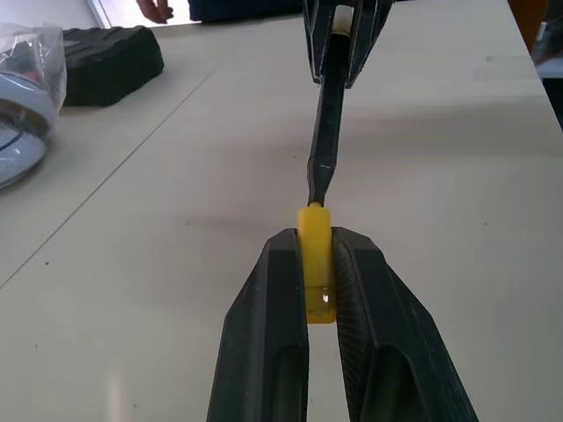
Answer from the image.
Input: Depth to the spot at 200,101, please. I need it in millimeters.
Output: Around 418 millimeters
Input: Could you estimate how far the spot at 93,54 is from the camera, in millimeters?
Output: Around 407 millimeters
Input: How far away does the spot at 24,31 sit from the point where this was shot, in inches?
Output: Around 12.9 inches
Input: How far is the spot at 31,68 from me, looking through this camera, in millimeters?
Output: Around 327 millimeters
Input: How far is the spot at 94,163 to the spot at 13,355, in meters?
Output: Around 0.202 meters
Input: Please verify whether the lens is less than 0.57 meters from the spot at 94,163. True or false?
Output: True
